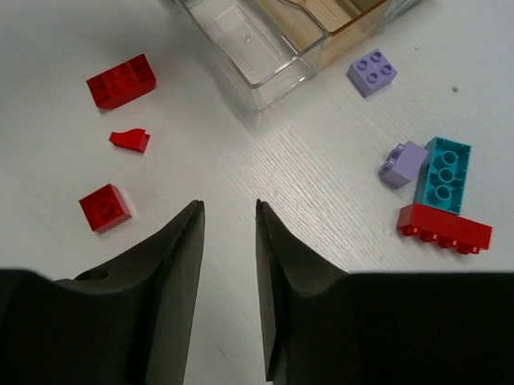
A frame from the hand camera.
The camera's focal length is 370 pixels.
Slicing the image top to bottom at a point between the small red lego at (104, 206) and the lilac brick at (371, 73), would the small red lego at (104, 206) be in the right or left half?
Left.
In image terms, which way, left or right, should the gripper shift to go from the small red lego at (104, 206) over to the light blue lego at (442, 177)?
Right.
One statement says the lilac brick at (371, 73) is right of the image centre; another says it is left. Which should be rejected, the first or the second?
The second.
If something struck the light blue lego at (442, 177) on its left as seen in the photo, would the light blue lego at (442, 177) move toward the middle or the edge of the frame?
The edge.
